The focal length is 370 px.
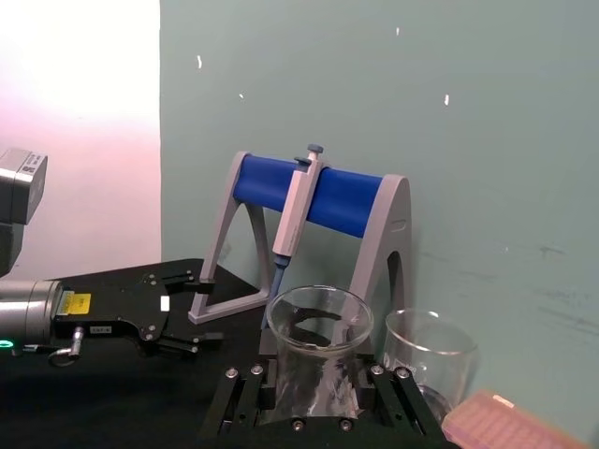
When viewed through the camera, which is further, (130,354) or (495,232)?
(130,354)

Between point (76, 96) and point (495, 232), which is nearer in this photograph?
point (495, 232)

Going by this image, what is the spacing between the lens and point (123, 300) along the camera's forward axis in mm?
356

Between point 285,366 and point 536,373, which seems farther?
point 536,373

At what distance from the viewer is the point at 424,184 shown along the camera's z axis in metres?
0.448

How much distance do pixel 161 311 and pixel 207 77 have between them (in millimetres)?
619

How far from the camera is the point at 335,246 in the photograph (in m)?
0.571

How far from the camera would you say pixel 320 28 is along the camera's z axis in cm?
55.0

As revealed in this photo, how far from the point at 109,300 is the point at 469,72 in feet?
1.435

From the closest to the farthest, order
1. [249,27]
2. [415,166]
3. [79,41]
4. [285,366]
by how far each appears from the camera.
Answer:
[285,366] < [415,166] < [249,27] < [79,41]

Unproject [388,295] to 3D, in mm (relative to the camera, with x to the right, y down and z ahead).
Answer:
(125, 96, 502)

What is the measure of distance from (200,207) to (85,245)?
0.371 metres

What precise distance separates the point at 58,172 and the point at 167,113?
0.309 metres

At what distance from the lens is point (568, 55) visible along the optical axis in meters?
0.328

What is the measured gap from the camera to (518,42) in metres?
0.356

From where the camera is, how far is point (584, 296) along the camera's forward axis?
1.105 feet

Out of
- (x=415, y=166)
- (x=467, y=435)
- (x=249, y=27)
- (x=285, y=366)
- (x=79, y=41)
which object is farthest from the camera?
(x=79, y=41)

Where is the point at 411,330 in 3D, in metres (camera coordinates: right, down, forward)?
(0.134, 0.125, 0.432)

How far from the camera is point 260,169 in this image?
20.94 inches

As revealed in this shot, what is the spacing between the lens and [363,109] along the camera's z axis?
505mm

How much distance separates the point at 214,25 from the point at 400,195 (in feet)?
2.037

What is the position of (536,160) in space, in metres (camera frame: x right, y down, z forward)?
(0.233, -0.063, 0.355)

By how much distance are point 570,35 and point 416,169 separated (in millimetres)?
189
